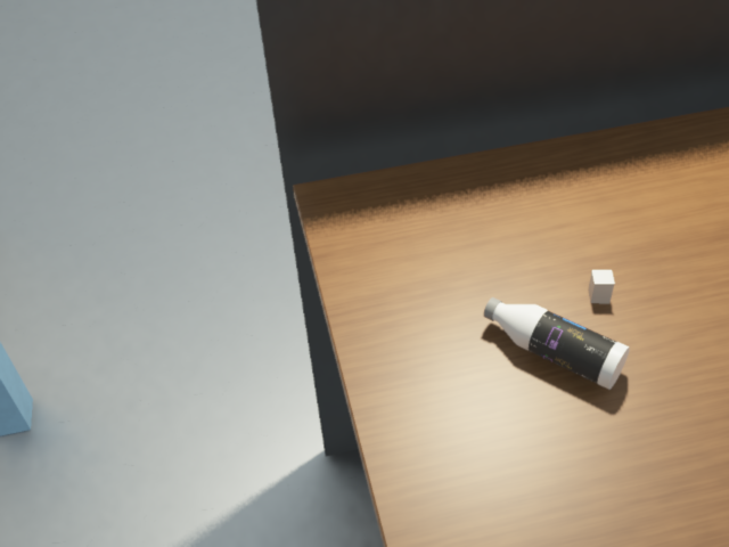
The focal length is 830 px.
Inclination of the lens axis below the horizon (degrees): 46
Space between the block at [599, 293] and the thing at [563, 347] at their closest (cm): 8
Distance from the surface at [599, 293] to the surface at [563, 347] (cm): 14
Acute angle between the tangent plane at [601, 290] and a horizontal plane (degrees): 89
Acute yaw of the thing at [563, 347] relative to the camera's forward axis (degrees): 51
